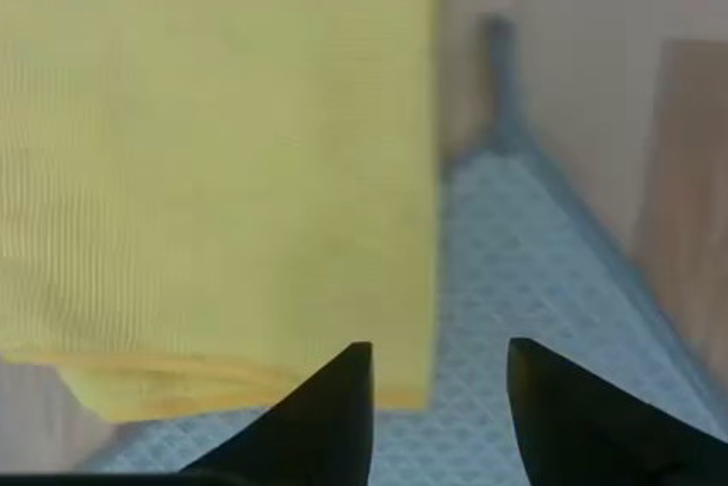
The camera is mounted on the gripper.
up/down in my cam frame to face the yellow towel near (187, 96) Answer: Up.
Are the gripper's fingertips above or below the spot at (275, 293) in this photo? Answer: Below.
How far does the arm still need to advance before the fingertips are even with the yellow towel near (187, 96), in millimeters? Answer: Approximately 80 mm.
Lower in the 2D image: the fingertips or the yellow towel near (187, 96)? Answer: The fingertips.
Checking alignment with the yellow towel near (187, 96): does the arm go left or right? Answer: Left.
